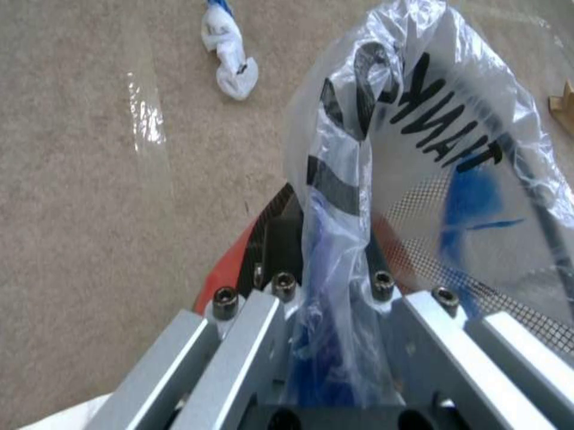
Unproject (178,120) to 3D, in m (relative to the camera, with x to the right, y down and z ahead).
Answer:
(-0.171, -0.109, 0.455)

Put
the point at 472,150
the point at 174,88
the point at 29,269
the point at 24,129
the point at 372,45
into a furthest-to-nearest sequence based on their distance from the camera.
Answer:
1. the point at 174,88
2. the point at 24,129
3. the point at 29,269
4. the point at 472,150
5. the point at 372,45

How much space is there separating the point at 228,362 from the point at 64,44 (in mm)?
526

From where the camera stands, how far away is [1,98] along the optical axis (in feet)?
1.219

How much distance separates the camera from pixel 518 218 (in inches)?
7.19

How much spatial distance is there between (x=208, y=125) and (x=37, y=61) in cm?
23.9

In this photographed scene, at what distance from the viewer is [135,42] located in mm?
476

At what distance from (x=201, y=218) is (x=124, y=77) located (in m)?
0.209

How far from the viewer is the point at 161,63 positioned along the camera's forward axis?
480 millimetres

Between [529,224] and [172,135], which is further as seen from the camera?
[172,135]

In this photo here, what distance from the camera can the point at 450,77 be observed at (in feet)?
0.465

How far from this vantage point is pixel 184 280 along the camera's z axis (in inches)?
14.86

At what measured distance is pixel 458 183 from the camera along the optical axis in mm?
194

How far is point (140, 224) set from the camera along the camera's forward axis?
0.381 meters

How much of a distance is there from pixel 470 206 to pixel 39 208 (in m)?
0.446

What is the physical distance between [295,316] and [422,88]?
110 mm

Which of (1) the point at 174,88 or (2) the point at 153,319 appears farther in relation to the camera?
(1) the point at 174,88

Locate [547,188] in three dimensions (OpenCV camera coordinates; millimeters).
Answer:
(150, -11, 168)

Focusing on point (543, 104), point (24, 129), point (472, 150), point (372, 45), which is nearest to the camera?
point (372, 45)

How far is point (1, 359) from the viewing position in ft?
0.949

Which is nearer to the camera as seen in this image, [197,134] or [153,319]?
[153,319]

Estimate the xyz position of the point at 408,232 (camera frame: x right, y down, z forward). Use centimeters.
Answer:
(9.0, 1.1, 21.9)

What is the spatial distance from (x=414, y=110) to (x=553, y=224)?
0.101 metres
